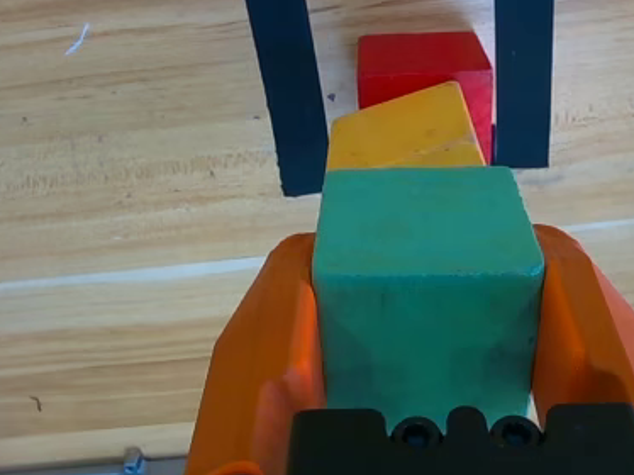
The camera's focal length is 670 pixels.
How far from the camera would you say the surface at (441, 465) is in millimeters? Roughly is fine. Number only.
73
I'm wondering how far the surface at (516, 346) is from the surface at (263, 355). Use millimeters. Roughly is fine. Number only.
49
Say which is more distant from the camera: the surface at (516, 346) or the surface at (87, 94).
surface at (87, 94)
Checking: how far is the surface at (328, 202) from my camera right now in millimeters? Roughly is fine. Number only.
133
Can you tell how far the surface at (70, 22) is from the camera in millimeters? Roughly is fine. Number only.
229
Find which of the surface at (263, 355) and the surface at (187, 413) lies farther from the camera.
surface at (187, 413)
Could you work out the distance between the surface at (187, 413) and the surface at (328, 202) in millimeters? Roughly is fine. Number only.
227
